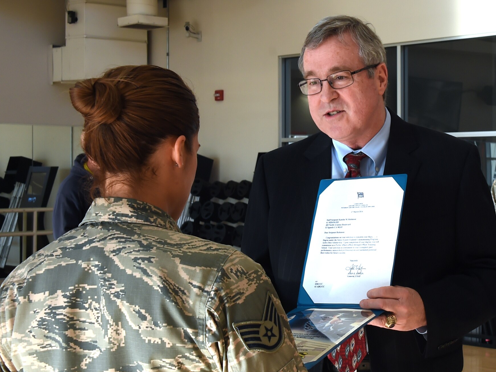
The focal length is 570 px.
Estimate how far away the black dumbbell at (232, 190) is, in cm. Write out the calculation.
Edges: (231, 180), (231, 197)
Physical size ≈ 24.0 cm
Size in the image = 197 − 180 = 17 px
Distance from the camera = focal length × physical size / size in the image = 570 × 24.0 / 17 = 804.7 cm
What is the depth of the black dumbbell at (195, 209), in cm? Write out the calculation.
Edges: (197, 201), (194, 219)
Physical size ≈ 26.3 cm
Size in the image = √((197 − 194)² + (219 − 201)²) = 18 px
Distance from the camera = focal length × physical size / size in the image = 570 × 26.3 / 18 = 832.8 cm
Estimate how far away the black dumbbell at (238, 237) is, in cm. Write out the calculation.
Edges: (239, 225), (235, 246)
Physical size ≈ 28.3 cm
Size in the image = √((239 − 235)² + (246 − 225)²) = 21 px
Distance from the camera = focal length × physical size / size in the image = 570 × 28.3 / 21 = 768.1 cm
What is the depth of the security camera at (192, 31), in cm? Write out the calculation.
Edges: (184, 26), (201, 40)
Physical size ≈ 32.0 cm
Size in the image = √((201 − 184)² + (40 − 26)²) = 22 px
Distance from the camera = focal length × physical size / size in the image = 570 × 32.0 / 22 = 829.1 cm
